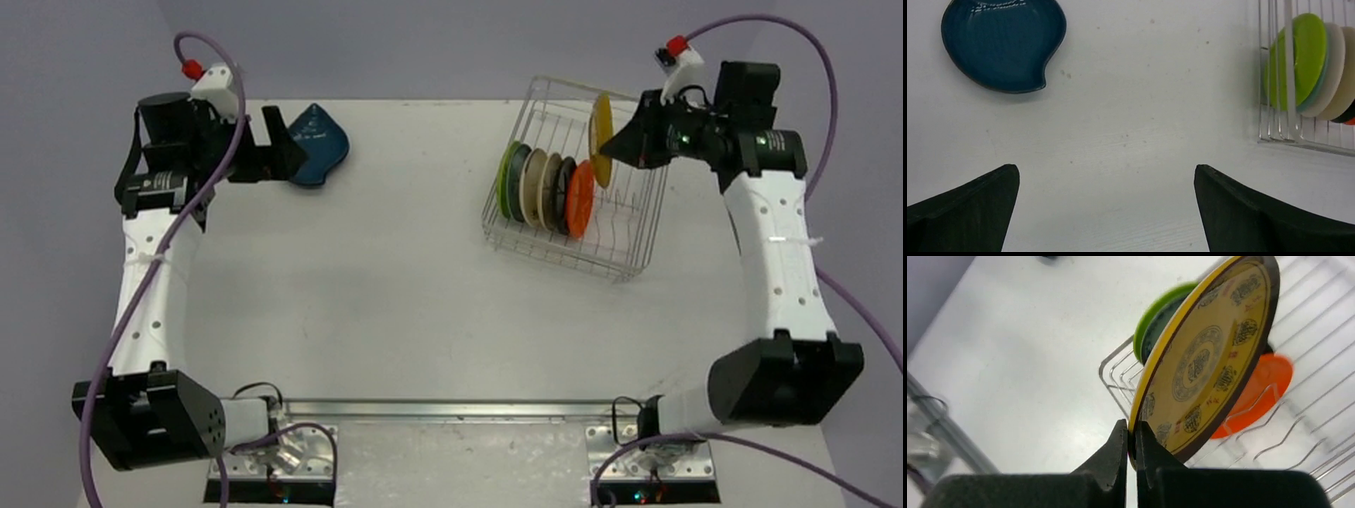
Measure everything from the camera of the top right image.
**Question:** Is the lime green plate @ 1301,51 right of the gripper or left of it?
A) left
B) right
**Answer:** B)

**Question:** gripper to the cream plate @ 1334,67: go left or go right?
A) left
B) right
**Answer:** B)

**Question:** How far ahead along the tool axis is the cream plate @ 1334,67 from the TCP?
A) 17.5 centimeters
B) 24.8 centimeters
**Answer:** B)

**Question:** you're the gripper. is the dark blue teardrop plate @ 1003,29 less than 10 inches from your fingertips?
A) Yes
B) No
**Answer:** B)

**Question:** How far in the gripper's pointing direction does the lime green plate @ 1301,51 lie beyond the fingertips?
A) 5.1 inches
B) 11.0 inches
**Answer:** B)

